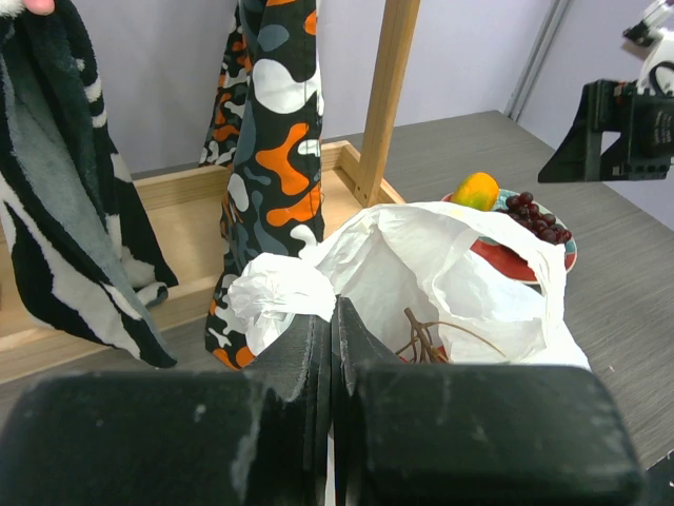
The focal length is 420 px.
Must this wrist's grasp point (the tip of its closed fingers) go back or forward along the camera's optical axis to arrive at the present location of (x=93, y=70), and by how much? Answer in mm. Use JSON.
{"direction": "forward", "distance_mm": 61}

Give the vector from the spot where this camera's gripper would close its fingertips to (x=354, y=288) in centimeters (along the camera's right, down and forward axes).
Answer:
(1.9, 1.3, 24.6)

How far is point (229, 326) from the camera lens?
447 mm

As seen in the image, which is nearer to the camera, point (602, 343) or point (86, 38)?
point (86, 38)

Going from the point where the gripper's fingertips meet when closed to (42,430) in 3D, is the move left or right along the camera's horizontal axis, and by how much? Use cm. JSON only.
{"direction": "left", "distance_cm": 1.9}

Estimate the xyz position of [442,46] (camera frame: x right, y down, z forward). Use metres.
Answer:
(0.205, -0.406, 0.801)

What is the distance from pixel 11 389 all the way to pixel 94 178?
299 millimetres

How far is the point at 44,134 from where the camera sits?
0.749 feet

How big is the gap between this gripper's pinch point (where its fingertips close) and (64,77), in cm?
18.3

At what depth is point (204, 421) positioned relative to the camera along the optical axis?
3.2 cm

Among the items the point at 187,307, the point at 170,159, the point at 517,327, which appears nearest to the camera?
the point at 517,327

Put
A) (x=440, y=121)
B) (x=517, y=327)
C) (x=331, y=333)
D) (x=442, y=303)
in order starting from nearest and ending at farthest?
(x=331, y=333) < (x=517, y=327) < (x=442, y=303) < (x=440, y=121)

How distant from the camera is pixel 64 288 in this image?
33.8cm

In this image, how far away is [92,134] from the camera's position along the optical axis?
0.237m

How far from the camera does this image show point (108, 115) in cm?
62.2

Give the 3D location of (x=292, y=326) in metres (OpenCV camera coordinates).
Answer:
(-0.012, 0.019, 0.113)

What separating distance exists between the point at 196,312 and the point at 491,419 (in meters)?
0.495

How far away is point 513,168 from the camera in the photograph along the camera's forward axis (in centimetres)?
81.4

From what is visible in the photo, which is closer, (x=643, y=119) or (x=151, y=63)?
(x=643, y=119)

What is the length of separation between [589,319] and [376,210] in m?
0.393

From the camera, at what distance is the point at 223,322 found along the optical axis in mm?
449

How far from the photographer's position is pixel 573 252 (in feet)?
2.010

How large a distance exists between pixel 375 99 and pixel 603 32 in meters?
0.560

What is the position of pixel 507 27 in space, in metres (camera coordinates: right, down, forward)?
(0.346, -0.465, 0.838)

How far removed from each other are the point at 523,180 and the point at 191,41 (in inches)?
24.59

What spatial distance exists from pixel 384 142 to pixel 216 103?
294mm

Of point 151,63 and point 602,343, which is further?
point 151,63
